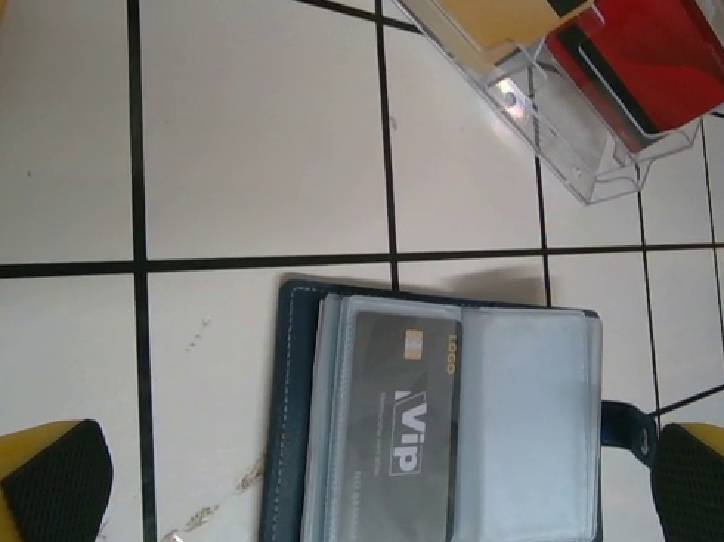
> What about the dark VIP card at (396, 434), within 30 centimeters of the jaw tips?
Yes.
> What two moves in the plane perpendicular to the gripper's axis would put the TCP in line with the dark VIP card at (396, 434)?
Right 0.7 centimeters, down 8.8 centimeters.
